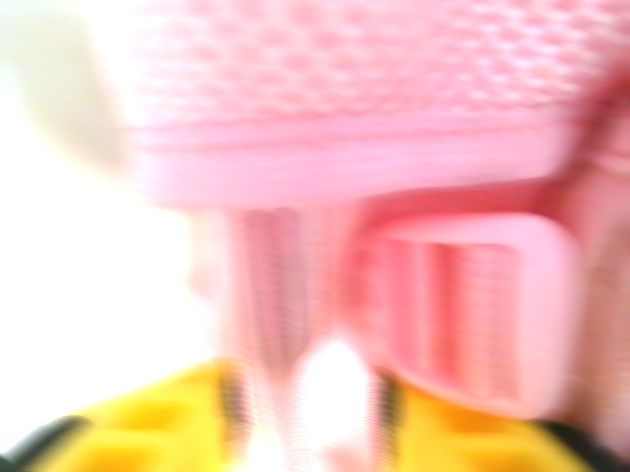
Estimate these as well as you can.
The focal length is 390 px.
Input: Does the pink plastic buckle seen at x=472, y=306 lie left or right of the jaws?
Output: Right
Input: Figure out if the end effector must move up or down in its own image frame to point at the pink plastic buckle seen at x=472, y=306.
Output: Up
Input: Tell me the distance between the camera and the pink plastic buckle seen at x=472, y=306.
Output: 62 millimeters
